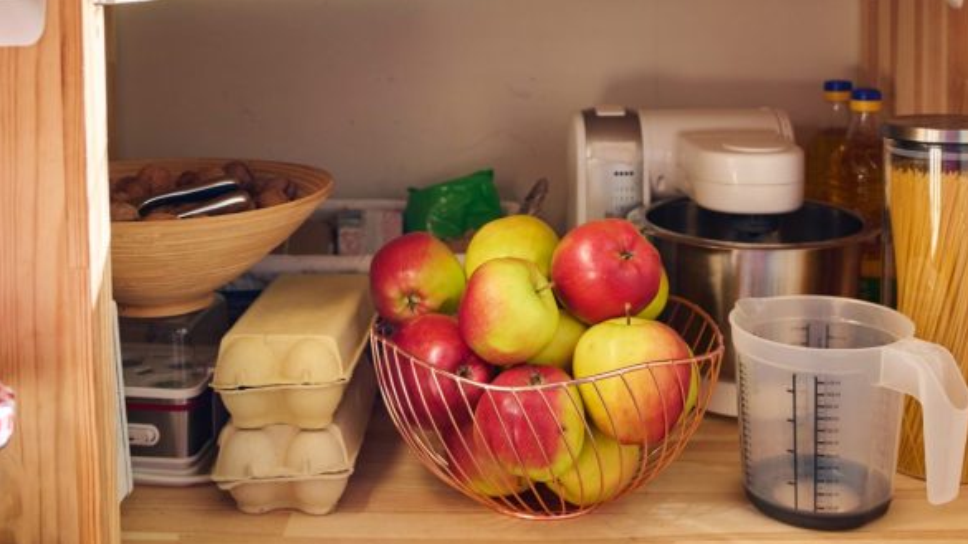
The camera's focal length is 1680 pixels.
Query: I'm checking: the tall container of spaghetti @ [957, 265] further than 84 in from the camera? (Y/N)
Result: N
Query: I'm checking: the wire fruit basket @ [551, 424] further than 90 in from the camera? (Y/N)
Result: N
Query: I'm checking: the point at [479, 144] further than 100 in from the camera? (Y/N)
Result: N
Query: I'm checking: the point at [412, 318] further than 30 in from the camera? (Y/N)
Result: Y
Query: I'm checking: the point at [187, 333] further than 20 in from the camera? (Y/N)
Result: Y
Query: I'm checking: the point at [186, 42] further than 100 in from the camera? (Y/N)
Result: N
